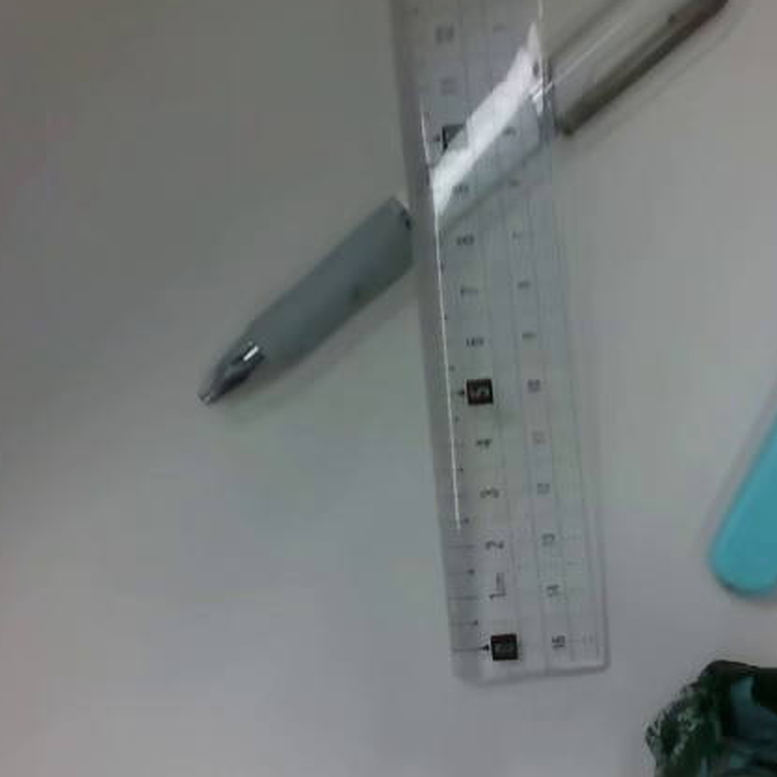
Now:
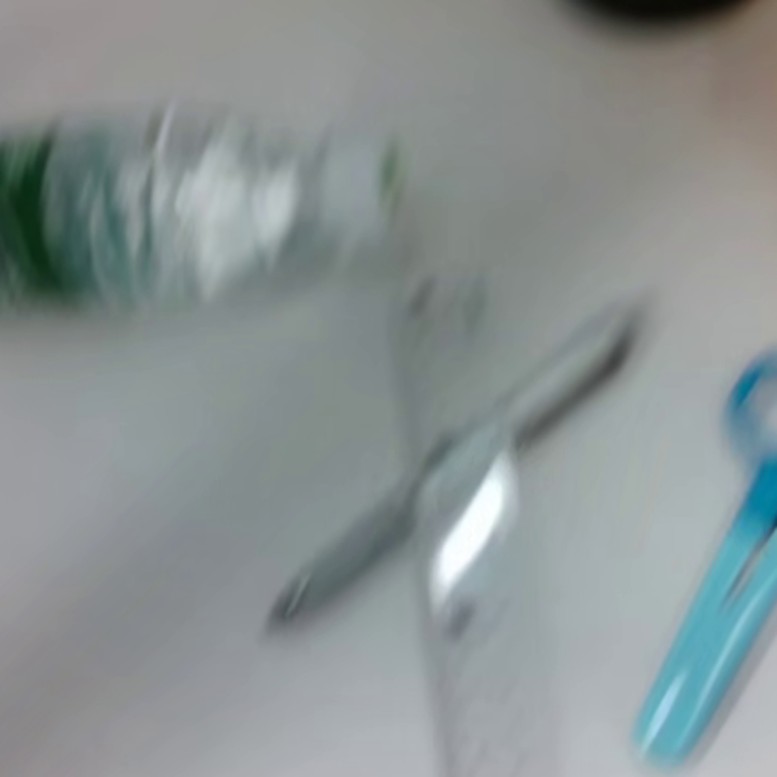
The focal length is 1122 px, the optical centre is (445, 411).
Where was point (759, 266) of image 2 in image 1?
out of view
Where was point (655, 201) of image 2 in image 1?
out of view
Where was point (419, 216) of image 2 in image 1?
out of view
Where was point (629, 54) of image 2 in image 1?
out of view
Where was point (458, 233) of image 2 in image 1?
out of view
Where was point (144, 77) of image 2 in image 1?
out of view
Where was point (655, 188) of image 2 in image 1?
out of view
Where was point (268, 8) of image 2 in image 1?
out of view
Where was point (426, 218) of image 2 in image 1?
out of view
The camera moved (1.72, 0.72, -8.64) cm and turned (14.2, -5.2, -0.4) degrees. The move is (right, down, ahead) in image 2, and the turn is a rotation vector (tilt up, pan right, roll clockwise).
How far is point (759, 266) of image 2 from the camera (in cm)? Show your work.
Match in image 1: out of view, so can't triangulate
Depth ~ 31.5 cm
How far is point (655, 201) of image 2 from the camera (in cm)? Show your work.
Match in image 1: out of view, so can't triangulate
Depth ~ 33.0 cm
